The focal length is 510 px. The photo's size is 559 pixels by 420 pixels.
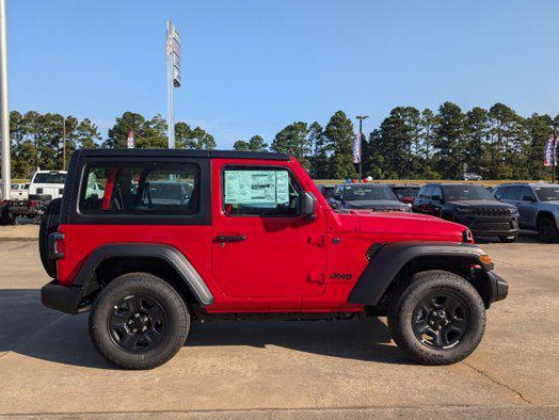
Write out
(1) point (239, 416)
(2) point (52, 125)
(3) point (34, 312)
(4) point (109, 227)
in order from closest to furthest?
(1) point (239, 416) → (4) point (109, 227) → (3) point (34, 312) → (2) point (52, 125)

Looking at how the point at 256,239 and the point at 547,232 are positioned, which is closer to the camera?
the point at 256,239

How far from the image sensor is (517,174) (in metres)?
75.3

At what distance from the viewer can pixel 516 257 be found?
1144 centimetres

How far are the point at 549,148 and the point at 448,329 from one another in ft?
133

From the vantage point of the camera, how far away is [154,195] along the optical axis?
460cm

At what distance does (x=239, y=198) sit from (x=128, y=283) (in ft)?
4.00

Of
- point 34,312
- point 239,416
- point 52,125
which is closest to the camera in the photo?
point 239,416

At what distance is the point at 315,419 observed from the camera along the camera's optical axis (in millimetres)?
3508

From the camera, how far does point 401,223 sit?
187 inches

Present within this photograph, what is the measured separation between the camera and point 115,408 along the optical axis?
366 centimetres

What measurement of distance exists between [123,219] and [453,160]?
258 feet

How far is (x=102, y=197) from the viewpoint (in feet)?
14.9

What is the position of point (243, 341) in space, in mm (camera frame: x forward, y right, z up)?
(5333, -377, -1385)

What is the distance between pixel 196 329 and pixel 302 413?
2.43 meters

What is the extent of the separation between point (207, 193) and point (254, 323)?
2.18 metres

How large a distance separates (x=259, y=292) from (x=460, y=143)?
78732 mm

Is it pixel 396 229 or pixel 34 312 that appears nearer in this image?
pixel 396 229

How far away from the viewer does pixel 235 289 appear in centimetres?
451

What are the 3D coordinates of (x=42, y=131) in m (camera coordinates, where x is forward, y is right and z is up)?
(68.46, -32.34, 10.68)

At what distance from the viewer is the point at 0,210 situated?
18.1m

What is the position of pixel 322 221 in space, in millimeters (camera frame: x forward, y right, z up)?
(4540, 383, -100)
